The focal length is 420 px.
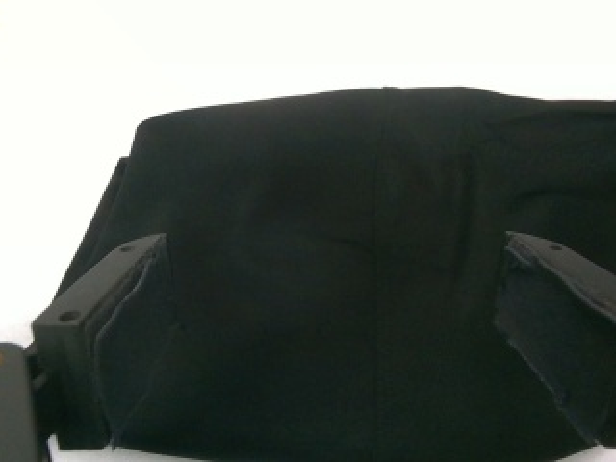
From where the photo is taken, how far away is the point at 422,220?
18.7cm

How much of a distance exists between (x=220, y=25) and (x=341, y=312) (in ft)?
0.701

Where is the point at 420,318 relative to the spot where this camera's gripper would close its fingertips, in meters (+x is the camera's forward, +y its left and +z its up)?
(0.050, -0.038, -0.027)

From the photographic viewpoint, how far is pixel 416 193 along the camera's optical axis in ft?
0.637

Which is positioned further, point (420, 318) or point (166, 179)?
point (166, 179)

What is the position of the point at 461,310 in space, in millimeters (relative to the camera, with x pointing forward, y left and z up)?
(166, -60, -31)

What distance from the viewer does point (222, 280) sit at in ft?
0.550

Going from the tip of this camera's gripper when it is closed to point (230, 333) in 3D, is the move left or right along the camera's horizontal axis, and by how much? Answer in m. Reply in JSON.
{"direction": "left", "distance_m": 0.035}

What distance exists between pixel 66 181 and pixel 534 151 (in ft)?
0.762

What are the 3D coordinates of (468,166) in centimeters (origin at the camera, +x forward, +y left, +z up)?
(20.7, -7.8, 3.2)

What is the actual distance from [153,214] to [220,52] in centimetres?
13.0

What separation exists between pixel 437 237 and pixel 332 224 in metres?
0.046

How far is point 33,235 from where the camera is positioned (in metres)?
0.174

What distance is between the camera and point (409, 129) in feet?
0.712

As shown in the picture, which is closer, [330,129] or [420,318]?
[420,318]

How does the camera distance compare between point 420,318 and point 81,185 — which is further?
point 81,185

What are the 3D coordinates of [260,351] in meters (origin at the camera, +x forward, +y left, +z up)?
(0.155, 0.018, -0.045)

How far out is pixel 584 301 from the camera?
7.2 centimetres

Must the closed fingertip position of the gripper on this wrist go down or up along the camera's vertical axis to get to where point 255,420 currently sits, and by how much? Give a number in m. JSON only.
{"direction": "down", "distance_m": 0.057}

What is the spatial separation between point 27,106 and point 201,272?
0.144 m

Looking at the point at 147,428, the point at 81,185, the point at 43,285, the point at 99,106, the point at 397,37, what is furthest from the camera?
the point at 397,37

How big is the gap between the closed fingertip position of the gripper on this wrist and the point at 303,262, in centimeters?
5.9

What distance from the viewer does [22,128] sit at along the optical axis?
0.209 meters

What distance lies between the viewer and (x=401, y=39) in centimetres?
28.2

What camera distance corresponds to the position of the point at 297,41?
0.893ft

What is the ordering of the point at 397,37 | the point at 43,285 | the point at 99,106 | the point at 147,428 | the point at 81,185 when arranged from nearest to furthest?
the point at 147,428, the point at 43,285, the point at 81,185, the point at 99,106, the point at 397,37

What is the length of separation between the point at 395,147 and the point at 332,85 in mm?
67
